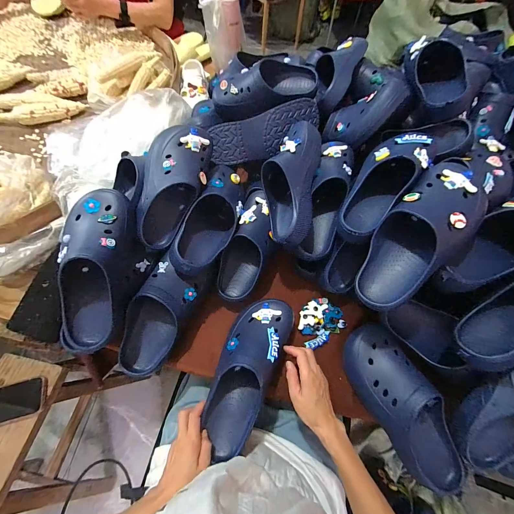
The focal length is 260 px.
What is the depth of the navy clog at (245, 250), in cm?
56.6
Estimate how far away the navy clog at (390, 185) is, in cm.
49.4
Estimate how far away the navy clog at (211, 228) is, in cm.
54.6
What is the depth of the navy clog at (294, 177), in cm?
53.9
